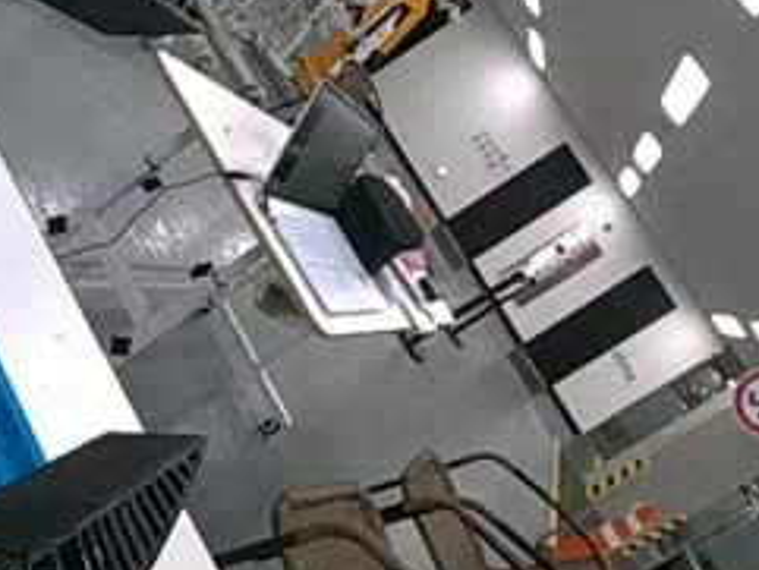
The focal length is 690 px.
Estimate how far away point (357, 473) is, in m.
2.73
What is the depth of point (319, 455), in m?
2.51
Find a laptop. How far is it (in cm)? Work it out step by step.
Location: (332, 136)
Edge pixels: (318, 86), (326, 310)
Apparent size = √((326 - 318)² + (310 - 86)²) = 224 px
Real size ≈ 39.2 cm
Depth = focal length × real size / apparent size = 690 × 39.2 / 224 = 120.8 cm
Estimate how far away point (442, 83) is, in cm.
811.8
